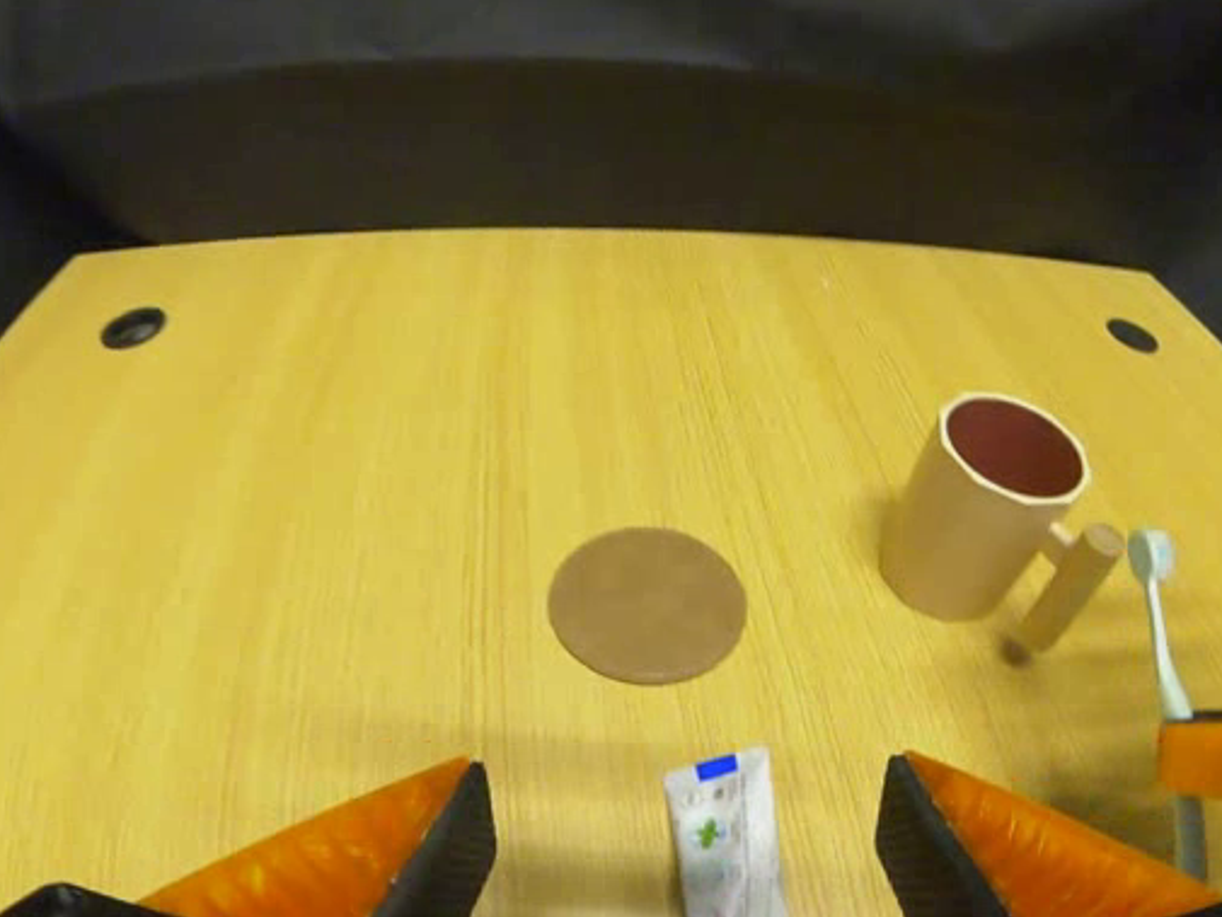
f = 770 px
The width of the round coaster is 9 cm.
The z-distance from the camera to the round coaster is 35 cm.
The camera is separated from the cup by 33 cm.
